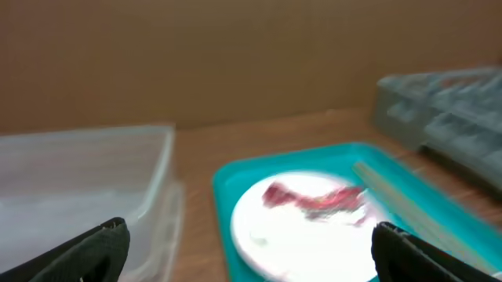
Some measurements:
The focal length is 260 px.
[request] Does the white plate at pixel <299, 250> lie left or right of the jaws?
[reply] With respect to the fingers, the white plate at pixel <299, 250> is located on the right.
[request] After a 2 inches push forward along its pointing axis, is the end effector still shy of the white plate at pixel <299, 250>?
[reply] yes
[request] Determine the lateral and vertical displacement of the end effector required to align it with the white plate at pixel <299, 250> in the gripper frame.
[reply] The in-plane displacement from the gripper axis to the white plate at pixel <299, 250> amounts to 2.1 inches right and 6.5 inches down.
